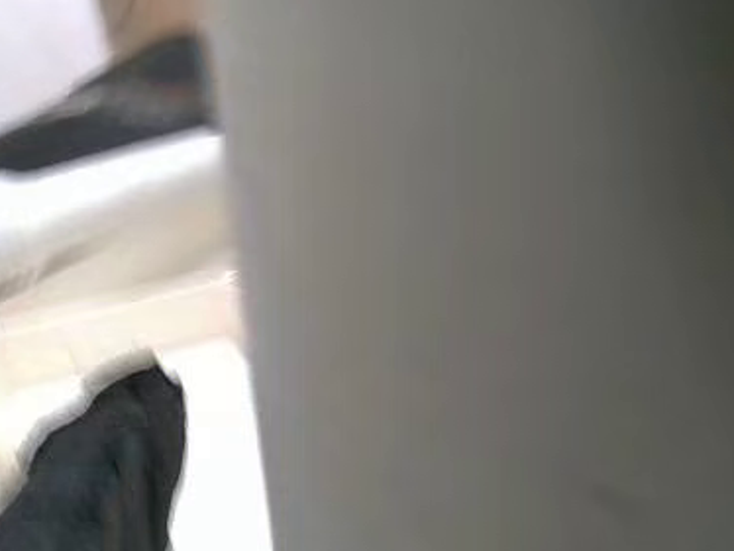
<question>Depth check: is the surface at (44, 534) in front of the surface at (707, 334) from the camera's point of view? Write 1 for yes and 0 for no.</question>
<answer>0</answer>
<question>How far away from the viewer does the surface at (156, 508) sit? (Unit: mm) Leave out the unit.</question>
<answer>81</answer>
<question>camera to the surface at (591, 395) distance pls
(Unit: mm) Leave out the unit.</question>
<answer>44</answer>
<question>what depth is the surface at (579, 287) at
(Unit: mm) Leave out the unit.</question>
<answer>41</answer>
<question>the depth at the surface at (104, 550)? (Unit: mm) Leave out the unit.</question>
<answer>67</answer>
